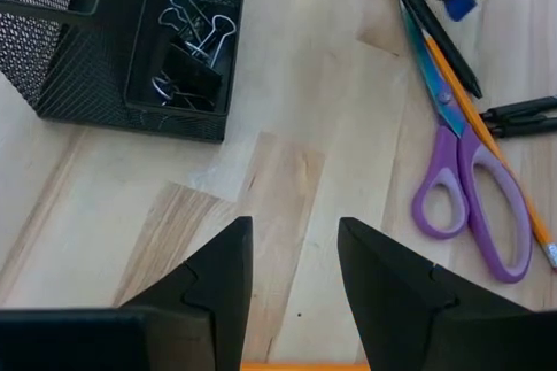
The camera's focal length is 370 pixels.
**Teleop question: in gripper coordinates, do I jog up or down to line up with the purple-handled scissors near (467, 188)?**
Down.

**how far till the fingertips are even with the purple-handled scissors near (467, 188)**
12.3 centimetres.

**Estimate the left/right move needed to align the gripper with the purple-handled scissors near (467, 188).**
12.1 centimetres right.

